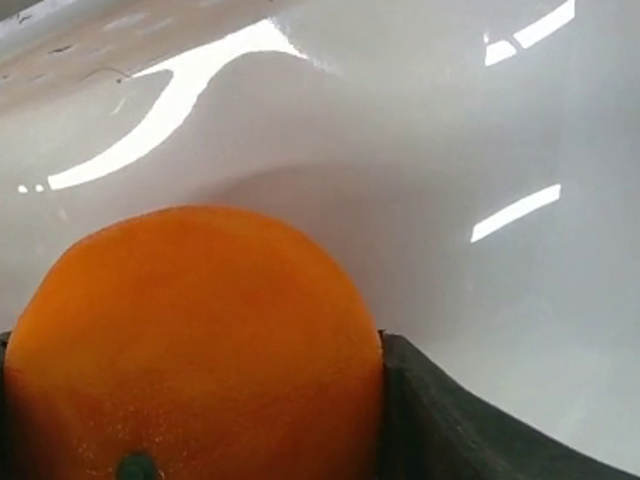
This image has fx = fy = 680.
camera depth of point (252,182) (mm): 163
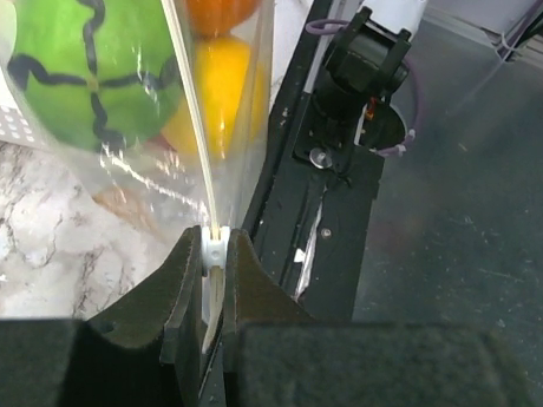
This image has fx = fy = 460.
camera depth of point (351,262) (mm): 523
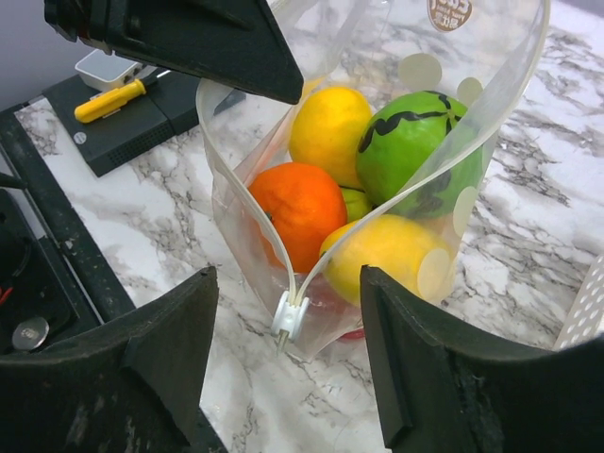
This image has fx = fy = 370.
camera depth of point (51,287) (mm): 338
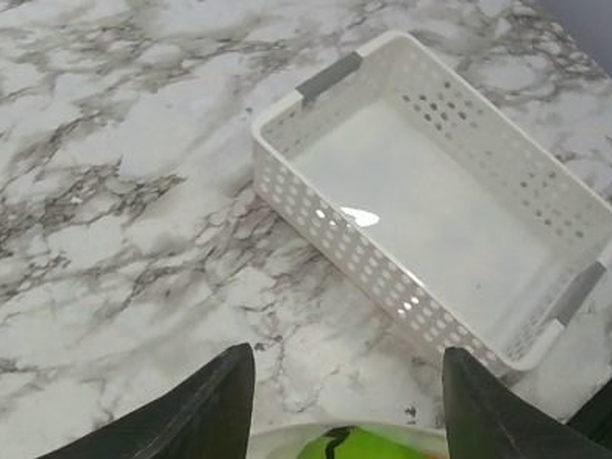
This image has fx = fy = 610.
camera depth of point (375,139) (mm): 630
